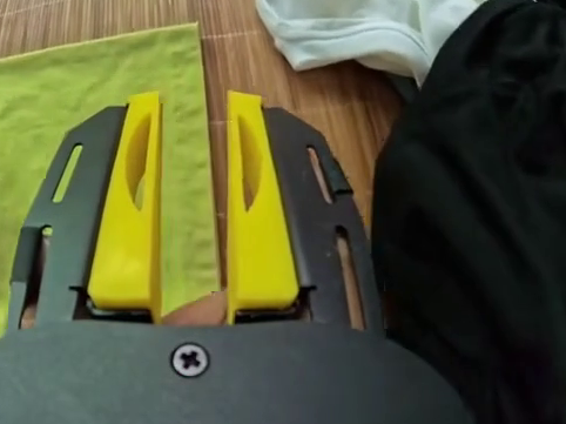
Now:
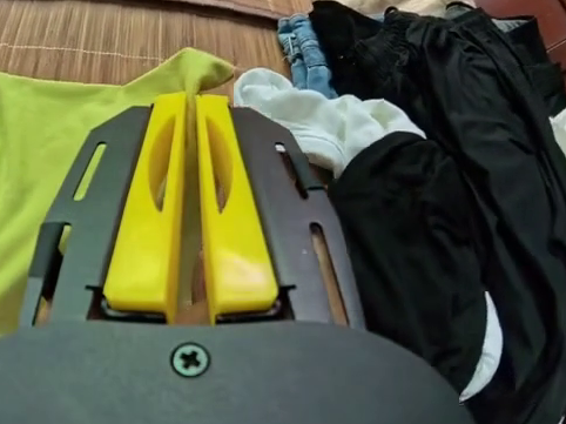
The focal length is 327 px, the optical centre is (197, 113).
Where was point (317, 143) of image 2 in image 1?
[381, 37]
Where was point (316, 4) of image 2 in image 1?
out of view
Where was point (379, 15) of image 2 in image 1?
out of view
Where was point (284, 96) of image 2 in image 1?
out of view
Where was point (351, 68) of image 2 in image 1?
out of view
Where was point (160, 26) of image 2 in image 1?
out of view
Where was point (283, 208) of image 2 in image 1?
moved
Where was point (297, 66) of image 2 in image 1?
out of view
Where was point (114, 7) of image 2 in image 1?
out of view
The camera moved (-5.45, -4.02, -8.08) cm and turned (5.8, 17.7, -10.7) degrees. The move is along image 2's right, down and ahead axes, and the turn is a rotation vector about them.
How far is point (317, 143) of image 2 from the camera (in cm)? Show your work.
Same point in image 1: (381, 37)
Lens distortion: too large to triangulate
Depth by eye ≈ 29.8 cm
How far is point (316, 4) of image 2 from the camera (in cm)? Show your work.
Same point in image 1: out of view, so can't triangulate
Depth by eye ≈ 36.4 cm
